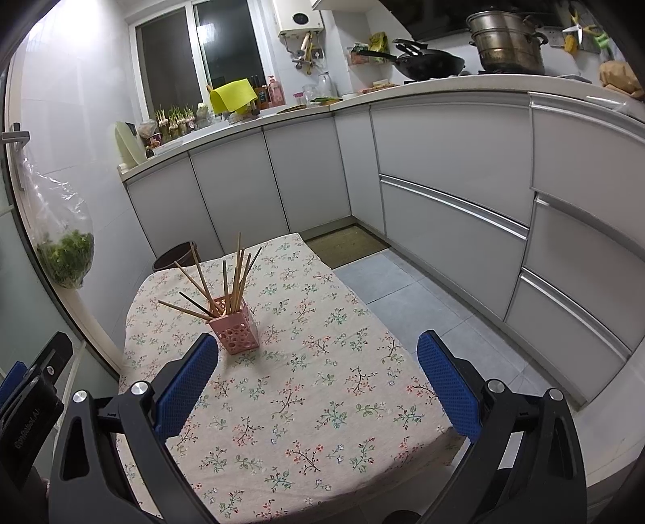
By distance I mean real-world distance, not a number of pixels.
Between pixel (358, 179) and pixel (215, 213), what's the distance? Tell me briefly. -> Best guess: 78.6 centimetres.
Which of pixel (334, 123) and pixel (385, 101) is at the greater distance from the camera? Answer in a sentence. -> Pixel (334, 123) is deeper.
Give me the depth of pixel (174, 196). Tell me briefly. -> Maybe 110.2 centimetres.
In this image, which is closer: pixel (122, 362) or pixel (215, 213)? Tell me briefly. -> pixel (122, 362)
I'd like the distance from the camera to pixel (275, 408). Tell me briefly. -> Roughly 34.7 centimetres.
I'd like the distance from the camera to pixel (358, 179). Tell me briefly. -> Looks like 124.3 centimetres.
